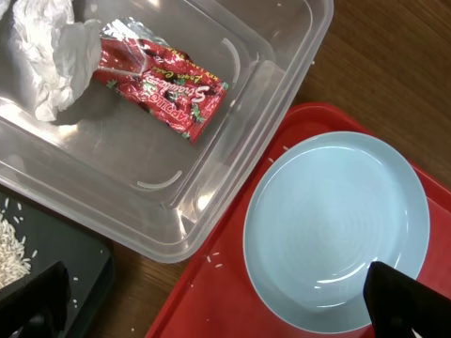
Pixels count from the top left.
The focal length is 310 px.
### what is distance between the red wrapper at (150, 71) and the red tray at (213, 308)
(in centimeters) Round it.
21 cm

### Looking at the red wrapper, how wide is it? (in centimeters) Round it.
5 cm

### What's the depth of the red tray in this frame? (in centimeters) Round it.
28 cm

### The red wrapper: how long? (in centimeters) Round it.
10 cm

